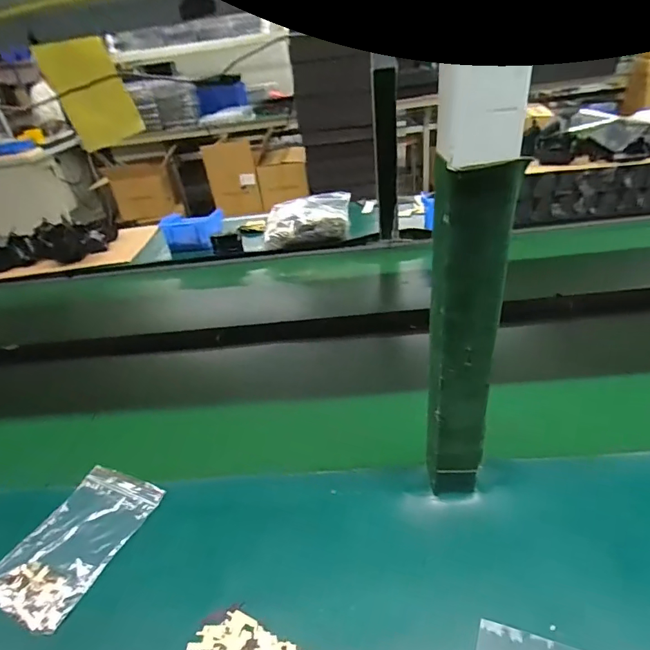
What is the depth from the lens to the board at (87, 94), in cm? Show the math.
Edge pixels: (64, 41), (116, 145)
Real size across the view ~ 19.2 cm
Apparent size = sqrt((116 - 64)**2 + (145 - 41)**2) = 116 px
Focal length ~ 450 px
Depth = focal length * real size / apparent size = 450 * 19.2 / 116 = 74.5 cm
